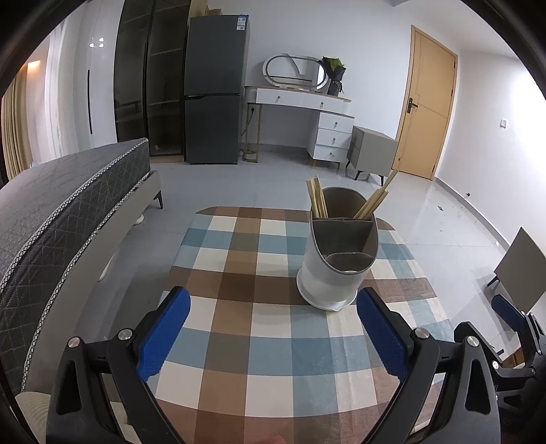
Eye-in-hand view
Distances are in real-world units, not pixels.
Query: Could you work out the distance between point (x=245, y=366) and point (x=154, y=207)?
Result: 1.214 m
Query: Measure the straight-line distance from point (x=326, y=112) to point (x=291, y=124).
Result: 0.574 m
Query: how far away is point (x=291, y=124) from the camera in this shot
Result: 2.109 m
